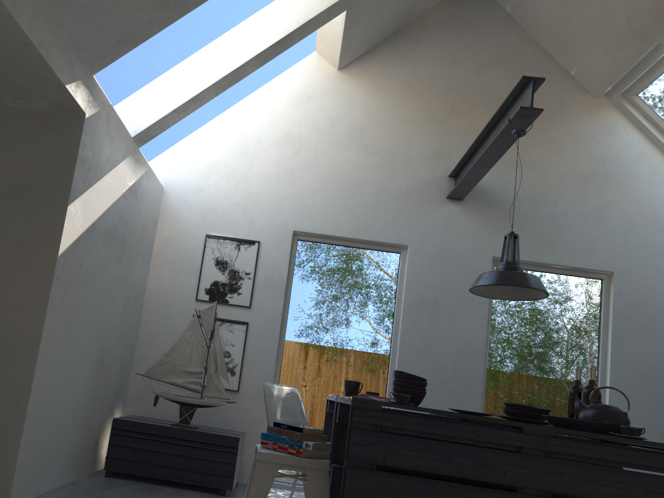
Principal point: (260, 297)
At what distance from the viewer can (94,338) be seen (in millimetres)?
3744

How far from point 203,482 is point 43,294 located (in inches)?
69.5

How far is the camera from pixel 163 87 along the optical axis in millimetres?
4031

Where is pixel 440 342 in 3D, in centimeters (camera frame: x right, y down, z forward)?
(146, 37, 464)

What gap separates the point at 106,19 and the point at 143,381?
279cm

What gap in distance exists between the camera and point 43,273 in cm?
303

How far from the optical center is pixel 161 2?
9.93 ft

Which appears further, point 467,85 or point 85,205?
point 467,85

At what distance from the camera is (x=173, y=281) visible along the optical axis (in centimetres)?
483

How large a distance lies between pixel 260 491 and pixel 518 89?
2.80 meters

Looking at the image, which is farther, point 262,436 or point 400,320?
point 400,320

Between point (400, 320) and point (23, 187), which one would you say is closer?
point (23, 187)

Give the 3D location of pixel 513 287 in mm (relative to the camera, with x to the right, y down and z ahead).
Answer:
(1525, -59, 3432)

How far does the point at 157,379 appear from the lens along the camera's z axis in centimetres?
424

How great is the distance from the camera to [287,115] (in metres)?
5.02

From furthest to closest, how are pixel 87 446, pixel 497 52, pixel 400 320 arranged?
pixel 497 52, pixel 400 320, pixel 87 446

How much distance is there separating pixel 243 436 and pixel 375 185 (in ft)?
7.85

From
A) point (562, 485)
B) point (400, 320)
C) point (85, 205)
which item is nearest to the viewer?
point (562, 485)

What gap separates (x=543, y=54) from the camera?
500 centimetres

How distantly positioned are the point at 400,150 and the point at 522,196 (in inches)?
42.9

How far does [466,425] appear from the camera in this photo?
2.31m

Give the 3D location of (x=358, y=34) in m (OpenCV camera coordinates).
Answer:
(0.82, -2.18, 4.71)

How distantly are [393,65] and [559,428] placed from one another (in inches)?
149
